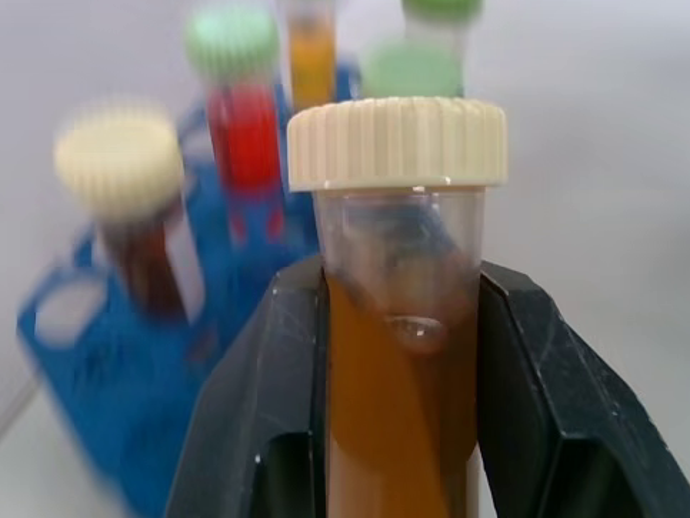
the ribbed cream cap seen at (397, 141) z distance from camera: 2.9 inches
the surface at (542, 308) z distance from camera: 3.0 inches
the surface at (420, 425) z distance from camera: 3.2 inches
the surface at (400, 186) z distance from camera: 3.0 inches
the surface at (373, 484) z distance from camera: 3.4 inches
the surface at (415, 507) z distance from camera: 3.4 inches
